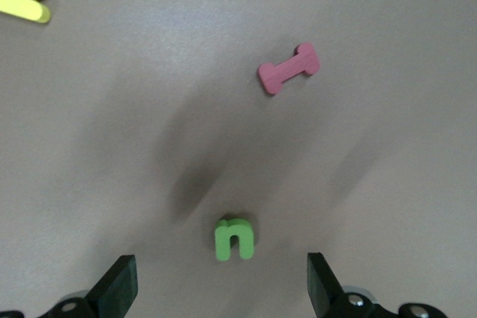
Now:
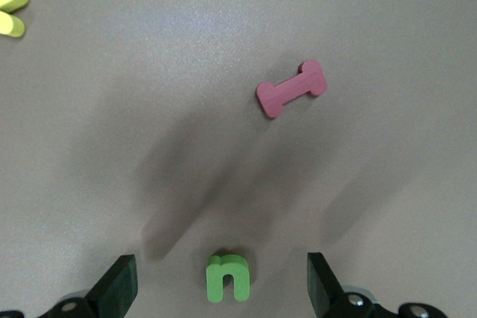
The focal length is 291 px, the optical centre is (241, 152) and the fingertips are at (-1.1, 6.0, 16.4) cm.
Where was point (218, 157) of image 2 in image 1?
[224, 131]
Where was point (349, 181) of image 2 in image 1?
[341, 152]
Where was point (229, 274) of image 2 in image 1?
[235, 235]
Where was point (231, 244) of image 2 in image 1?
[236, 209]
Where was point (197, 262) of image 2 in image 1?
[206, 226]
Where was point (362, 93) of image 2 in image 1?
[350, 72]
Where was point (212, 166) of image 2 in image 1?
[218, 141]
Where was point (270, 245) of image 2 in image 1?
[271, 209]
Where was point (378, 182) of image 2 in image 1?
[366, 152]
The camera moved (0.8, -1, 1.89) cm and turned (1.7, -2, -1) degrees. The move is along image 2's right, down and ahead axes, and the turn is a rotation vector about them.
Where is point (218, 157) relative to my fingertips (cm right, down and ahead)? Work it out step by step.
Match in image 1: (224, 131)
Lens distortion: small
With the camera's turn undone = (224, 131) rotated by (-1.7, 2, 1) degrees = (234, 139)
Disparity in y = 139 - 157 = -18 px
Pixels from centre = 139 - 152 = -13 px
Depth = (focal length * move down - pixels from centre * move ahead) / disparity = (291 * (-1) - (-13) * 1.89) / (-18) = (-291 - (-24.57)) / (-18) = -266.43 / (-18) = 14.8 cm
Right of the camera = (x - centre x) * depth / focal length = (218 - 241) * 14.8 / 291 = -1.2 cm
Down from the camera = (y - centre y) * depth / focal length = (157 - 152) * 14.8 / 291 = 0.3 cm
From the fingertips = (right, down, depth) - fingertips = (-1.2, 0.3, 14.8) - (-1.1, 6.0, 16.4) = (-0.1, -5.7, -1.6) cm
Between the fingers? no
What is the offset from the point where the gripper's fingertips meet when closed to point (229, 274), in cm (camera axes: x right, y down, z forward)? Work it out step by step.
Match in image 1: (235, 235)
Lens distortion: small
With the camera's turn undone = (235, 235) rotated by (-1.7, 2, 1) degrees = (244, 244)
Disparity in y = 244 - 274 = -30 px
Pixels from centre = 244 - 152 = 92 px
Depth = (focal length * move down - pixels from centre * move ahead) / disparity = (291 * (-1) - 92 * 1.89) / (-30) = (-291 - 173.88) / (-30) = -464.88 / (-30) = 15.5 cm
Right of the camera = (x - centre x) * depth / focal length = (229 - 241) * 15.5 / 291 = -0.6 cm
Down from the camera = (y - centre y) * depth / focal length = (274 - 152) * 15.5 / 291 = 6.5 cm
From the fingertips = (right, down, depth) - fingertips = (-0.6, 6.5, 15.5) - (-1.1, 6.0, 16.4) = (0.5, 0.5, -0.9) cm
Between the fingers? yes
